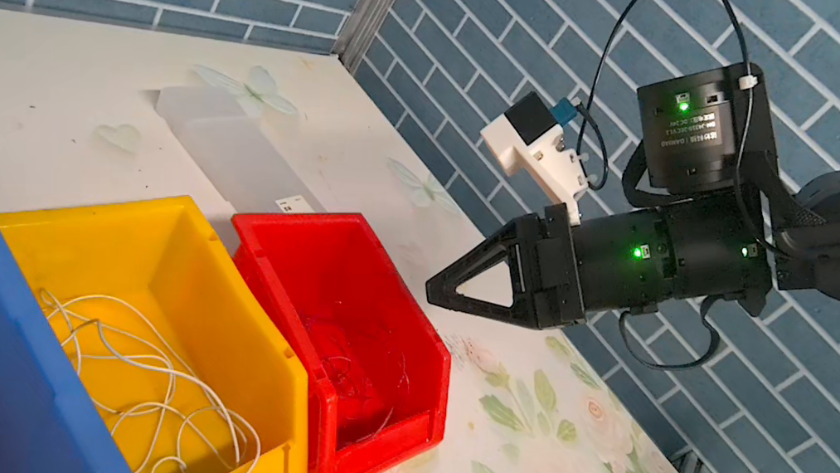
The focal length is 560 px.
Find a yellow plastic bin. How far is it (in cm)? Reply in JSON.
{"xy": [143, 252], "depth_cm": 35.3}
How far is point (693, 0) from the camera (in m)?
0.612
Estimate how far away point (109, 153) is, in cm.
44.3
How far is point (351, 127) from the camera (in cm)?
70.3
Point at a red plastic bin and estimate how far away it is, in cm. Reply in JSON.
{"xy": [320, 273], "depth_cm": 46.2}
